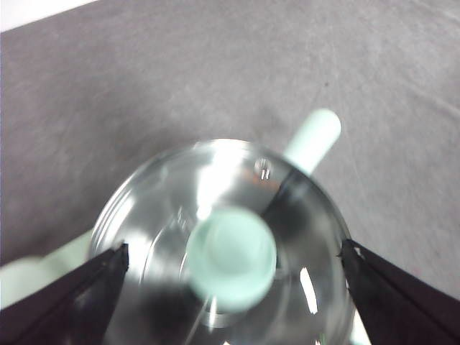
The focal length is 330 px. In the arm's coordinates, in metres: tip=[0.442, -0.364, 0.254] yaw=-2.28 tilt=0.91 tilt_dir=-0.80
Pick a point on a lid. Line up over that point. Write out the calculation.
Lid: pixel (176, 200)
Where the gripper would land: (227, 280)
Offset right in the picture: about -0.033 m
Offset up in the picture: about 0.061 m
Picture right, in the arm's axes = (cos(yaw), sin(yaw)) = (cos(-2.28), sin(-2.28)) = (-0.651, -0.759)
Picture up, in the arm's axes = (-sin(yaw), cos(yaw)) = (0.759, -0.651)
Move = offset right * picture right + offset up * picture up = -0.033 * (-0.651, -0.759) + 0.061 * (0.759, -0.651) = (0.068, -0.015) m
New position = tip + move = (0.442, -0.364) + (0.068, -0.015) = (0.510, -0.379) m
Length of the move = sqrt(0.068^2 + (-0.015)^2) = 0.070 m
Lined up to begin with (within 0.02 m)? 0.070 >= 0.02, so no
